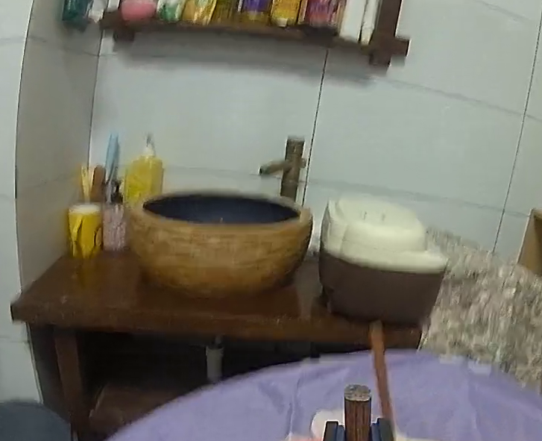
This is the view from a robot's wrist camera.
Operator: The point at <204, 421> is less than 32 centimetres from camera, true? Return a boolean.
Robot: false
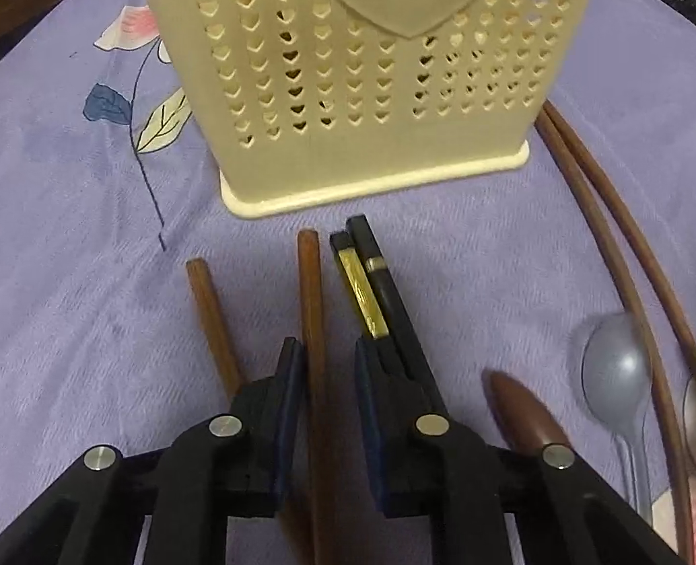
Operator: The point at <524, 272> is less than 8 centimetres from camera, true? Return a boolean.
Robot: false
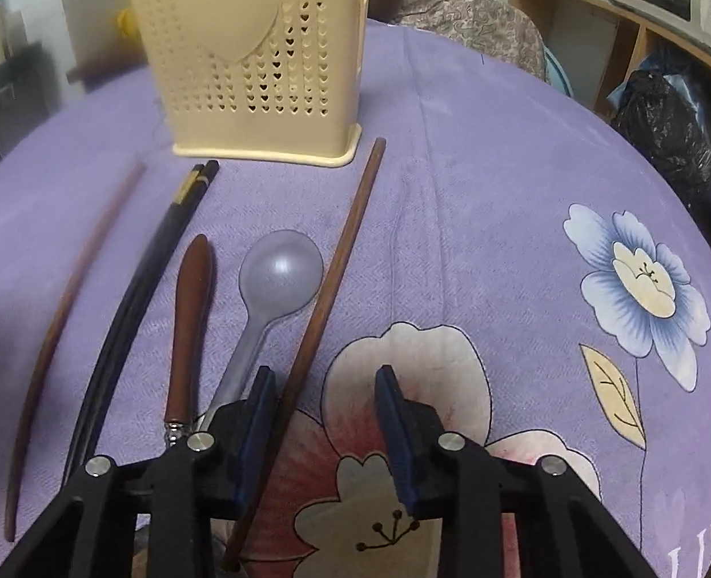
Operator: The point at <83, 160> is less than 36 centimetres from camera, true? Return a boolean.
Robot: true
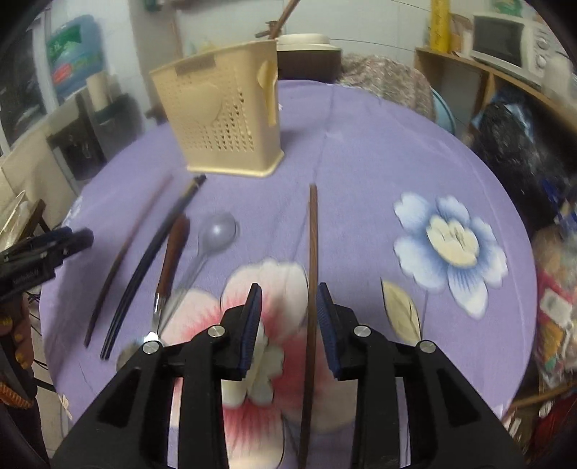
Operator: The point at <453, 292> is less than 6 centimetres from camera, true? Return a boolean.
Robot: false
